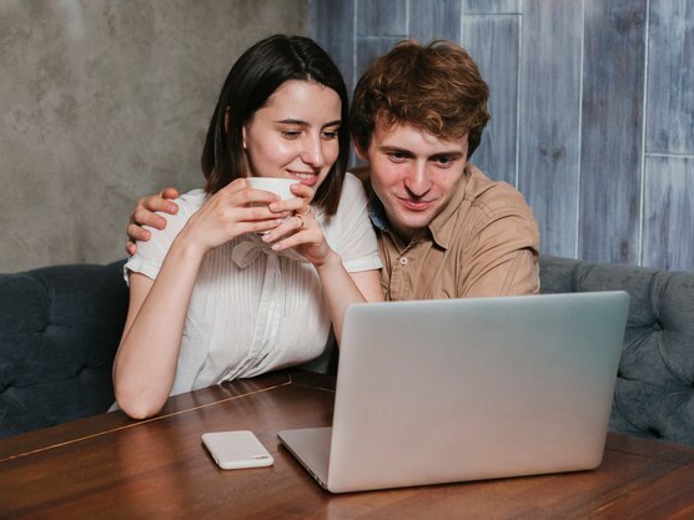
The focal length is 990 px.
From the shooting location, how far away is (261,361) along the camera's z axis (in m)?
1.86

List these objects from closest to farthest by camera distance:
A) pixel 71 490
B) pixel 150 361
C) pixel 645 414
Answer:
pixel 71 490 → pixel 150 361 → pixel 645 414

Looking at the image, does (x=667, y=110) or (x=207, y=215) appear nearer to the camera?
(x=207, y=215)

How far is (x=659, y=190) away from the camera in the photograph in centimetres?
235

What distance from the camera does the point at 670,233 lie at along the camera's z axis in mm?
2341

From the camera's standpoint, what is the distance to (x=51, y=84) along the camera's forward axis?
7.92 ft

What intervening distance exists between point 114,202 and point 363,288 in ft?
3.22

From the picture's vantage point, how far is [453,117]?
174 cm

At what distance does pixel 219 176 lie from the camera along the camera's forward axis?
6.27 ft

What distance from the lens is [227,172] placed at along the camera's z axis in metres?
1.90

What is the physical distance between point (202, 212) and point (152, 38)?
1.16 m

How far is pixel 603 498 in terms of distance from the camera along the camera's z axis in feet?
4.00

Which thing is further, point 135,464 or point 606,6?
point 606,6

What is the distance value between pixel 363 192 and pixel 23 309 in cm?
74

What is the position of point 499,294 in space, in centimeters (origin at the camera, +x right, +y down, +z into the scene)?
(27, 6, 172)

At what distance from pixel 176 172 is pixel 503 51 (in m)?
0.96

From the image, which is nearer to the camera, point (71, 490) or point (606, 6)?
point (71, 490)

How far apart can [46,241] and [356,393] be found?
1.53 metres

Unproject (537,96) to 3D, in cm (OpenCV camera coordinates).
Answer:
(49, -42, 255)

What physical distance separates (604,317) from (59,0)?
5.60 feet

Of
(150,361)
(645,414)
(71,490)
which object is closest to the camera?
(71,490)

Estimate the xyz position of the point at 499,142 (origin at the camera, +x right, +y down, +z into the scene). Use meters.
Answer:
(0.41, -0.31, 2.64)

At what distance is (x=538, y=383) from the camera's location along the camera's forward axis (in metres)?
1.23
